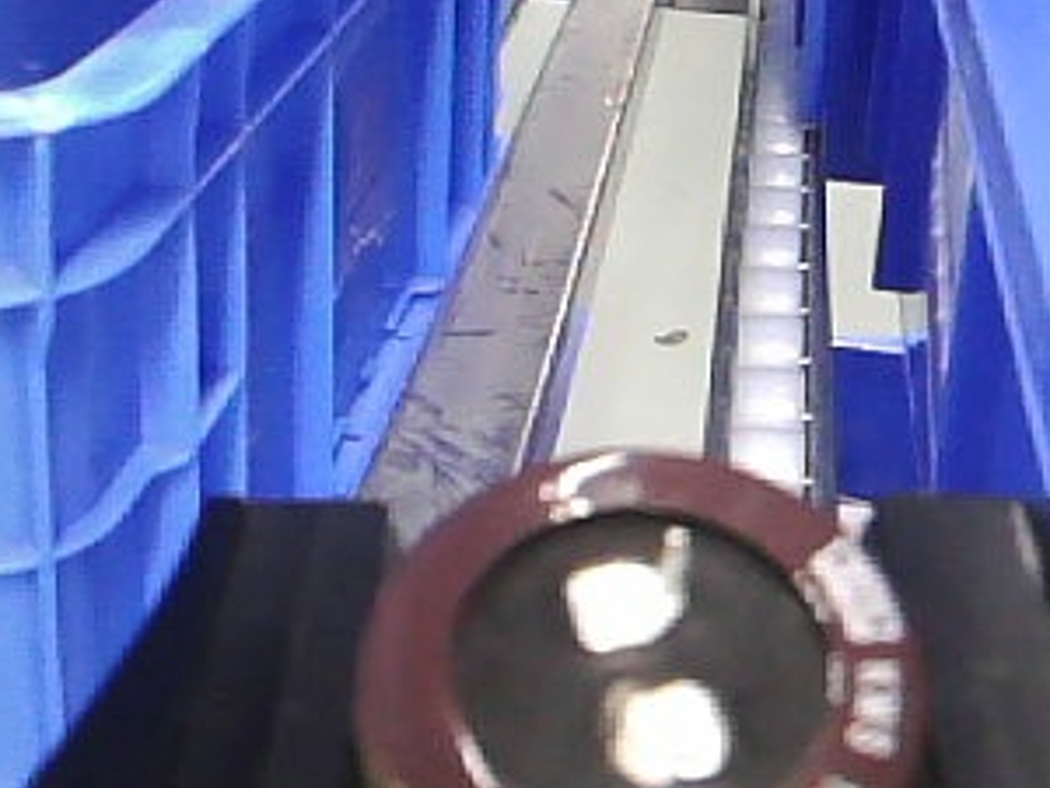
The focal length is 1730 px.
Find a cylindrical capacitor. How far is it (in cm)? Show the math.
Location: (638, 709)
Opposite edges: (362, 751), (918, 751)
Size in pixels = 918 − 362 = 556 px
Physical size ≈ 2.6 cm
Distance from the camera = focal length × physical size ÷ size in pixels = 1730 × 2.6 ÷ 556 = 8.1 cm
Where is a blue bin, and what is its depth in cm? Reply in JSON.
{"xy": [1, 54], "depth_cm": 67.4}
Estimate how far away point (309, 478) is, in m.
0.40
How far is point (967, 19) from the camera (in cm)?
29.3
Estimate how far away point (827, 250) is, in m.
0.61
